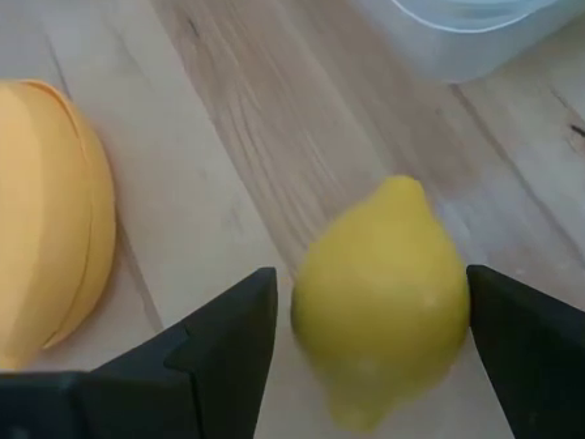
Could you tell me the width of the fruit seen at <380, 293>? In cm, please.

roughly 4.3 centimeters

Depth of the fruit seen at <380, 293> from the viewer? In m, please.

roughly 0.092 meters

